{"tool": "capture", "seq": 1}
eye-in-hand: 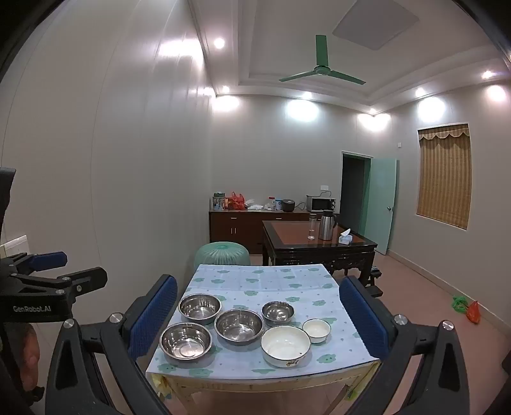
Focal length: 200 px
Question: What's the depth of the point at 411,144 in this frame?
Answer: 8.5 ft

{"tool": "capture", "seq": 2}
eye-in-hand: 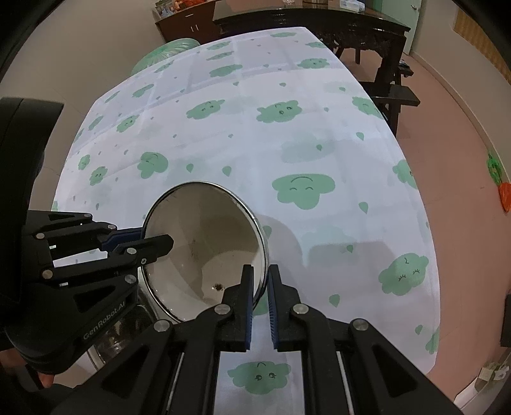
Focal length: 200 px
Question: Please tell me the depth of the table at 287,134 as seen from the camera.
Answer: 0.8 ft

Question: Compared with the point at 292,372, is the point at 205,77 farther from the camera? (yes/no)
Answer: yes

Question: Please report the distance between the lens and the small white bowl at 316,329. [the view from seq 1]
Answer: 2.1 ft

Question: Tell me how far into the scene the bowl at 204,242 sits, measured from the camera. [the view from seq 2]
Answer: 0.6 ft

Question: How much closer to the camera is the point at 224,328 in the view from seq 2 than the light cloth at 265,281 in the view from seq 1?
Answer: 3.1 ft

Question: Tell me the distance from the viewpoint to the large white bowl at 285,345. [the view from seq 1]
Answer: 1.9 ft

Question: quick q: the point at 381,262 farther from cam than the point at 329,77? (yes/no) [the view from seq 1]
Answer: yes

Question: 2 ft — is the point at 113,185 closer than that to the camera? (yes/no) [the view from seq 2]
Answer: yes

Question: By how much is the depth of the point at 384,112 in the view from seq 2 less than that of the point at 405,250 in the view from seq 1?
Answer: 6.7 ft

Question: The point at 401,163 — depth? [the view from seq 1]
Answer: 9.7 ft

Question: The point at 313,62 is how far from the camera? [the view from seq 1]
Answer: 6.9 ft

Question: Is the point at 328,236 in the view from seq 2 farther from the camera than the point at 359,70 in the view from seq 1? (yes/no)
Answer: no

